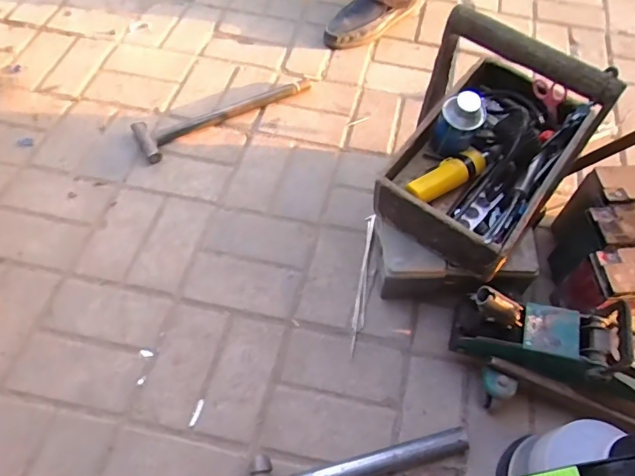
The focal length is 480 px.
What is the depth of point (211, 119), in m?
1.011
